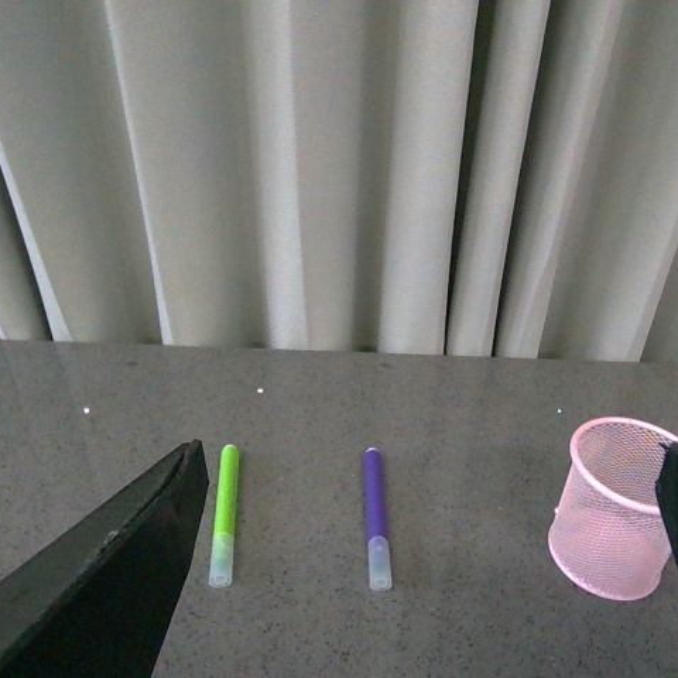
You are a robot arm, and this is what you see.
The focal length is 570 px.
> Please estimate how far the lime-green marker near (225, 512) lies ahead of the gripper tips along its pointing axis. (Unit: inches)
~9.1 in
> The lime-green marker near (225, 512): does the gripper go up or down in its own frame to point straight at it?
Down
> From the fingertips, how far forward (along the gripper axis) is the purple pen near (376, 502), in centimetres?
~25.0 cm
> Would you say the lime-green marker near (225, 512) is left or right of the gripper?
Left
